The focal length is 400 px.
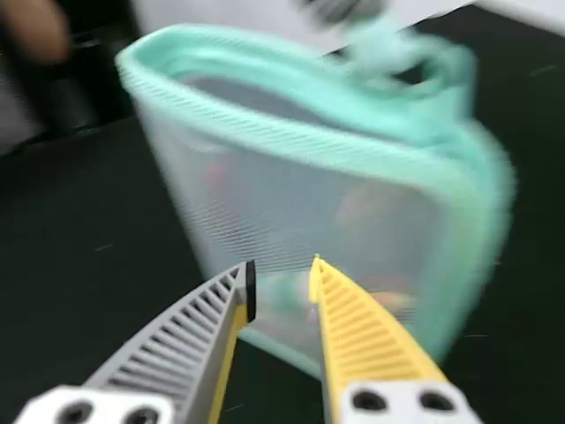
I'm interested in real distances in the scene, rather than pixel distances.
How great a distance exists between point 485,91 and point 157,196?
0.38 m

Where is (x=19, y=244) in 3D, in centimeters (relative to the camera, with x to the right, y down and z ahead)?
(-22.5, 3.3, 35.8)

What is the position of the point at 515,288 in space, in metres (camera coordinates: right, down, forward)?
(0.176, 0.059, 0.294)

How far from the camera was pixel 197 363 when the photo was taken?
89mm

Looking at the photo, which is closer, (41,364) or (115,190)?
(41,364)

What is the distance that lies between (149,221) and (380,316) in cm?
29.3

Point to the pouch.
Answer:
(291, 204)

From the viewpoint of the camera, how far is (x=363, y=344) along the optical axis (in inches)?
3.79

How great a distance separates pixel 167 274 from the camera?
0.32m

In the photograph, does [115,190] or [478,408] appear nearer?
[478,408]

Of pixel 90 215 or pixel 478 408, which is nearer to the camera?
pixel 478 408

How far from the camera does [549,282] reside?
295 millimetres

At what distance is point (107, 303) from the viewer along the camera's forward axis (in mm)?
311

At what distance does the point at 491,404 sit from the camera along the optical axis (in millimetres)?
246

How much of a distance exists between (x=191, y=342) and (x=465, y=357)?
0.23m

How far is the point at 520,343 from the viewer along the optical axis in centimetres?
26.7

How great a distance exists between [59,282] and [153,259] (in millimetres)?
76

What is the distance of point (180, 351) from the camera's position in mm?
92
